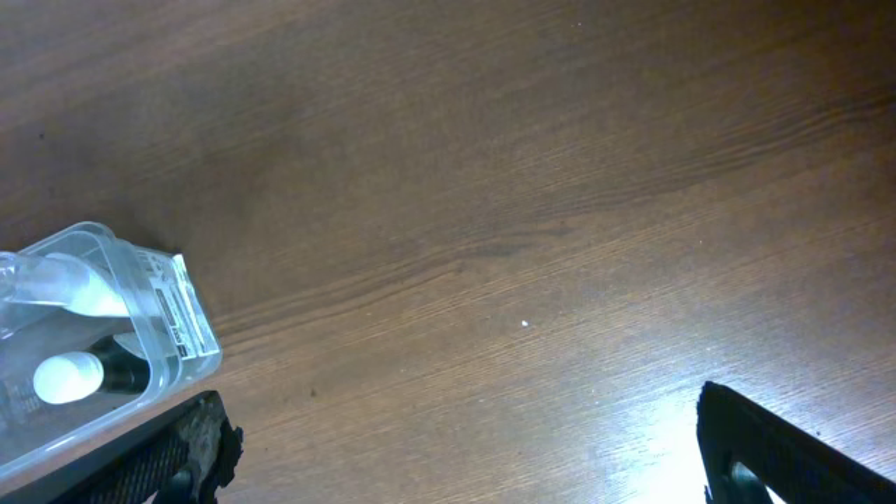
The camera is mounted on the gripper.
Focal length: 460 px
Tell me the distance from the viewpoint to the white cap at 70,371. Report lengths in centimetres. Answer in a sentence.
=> The white cap at 70,371 has a depth from the camera of 28.3cm.
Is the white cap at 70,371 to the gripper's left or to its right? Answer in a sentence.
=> The side of the gripper that the white cap at 70,371 is on is the left.
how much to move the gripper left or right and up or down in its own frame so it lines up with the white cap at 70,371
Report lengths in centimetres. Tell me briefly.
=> Shift 23.6cm to the left and 11.6cm down.
